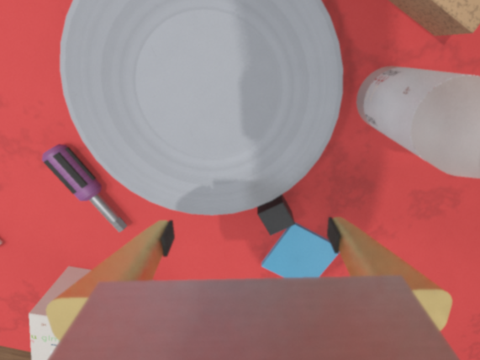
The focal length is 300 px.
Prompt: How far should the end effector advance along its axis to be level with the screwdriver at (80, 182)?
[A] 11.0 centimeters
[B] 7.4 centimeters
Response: B

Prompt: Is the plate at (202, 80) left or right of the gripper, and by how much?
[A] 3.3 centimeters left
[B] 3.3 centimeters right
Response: A

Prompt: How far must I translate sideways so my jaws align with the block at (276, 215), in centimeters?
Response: 1.9 centimeters right

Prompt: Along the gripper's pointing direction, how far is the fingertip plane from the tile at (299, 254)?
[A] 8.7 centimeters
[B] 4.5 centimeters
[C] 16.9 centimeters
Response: A

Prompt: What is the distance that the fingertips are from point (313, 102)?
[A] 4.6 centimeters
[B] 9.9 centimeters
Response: B

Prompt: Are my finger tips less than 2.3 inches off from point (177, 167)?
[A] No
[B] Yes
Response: A

